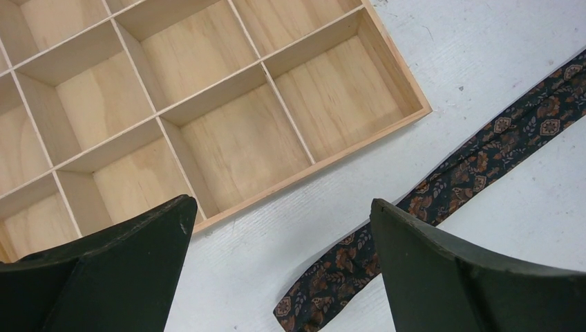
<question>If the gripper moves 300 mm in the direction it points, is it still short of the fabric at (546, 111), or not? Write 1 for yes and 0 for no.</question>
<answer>0</answer>
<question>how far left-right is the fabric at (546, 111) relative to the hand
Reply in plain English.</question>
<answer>Lining my fingers up with the fabric at (546, 111) takes a sideways move of 255 mm to the right.</answer>
